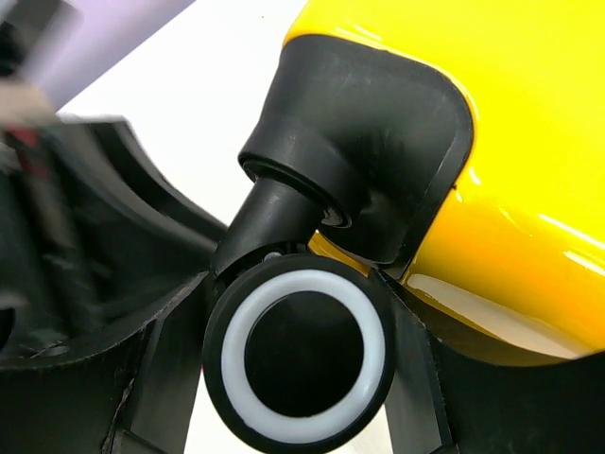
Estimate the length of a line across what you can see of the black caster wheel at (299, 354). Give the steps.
Actual size ≈ 4.9 cm
Edge pixels: (203, 354), (392, 354)
Apparent size = 392 - 203 = 189 px
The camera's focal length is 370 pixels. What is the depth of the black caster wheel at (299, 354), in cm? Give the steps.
Depth = focal length × actual size / apparent size = 370 × 4.9 / 189 = 9.6 cm
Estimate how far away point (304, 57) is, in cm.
11.7
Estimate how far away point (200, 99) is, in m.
0.440
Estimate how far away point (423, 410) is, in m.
0.080
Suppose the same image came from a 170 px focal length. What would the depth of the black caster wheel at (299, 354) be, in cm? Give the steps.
Depth = focal length × actual size / apparent size = 170 × 4.9 / 189 = 4.4 cm
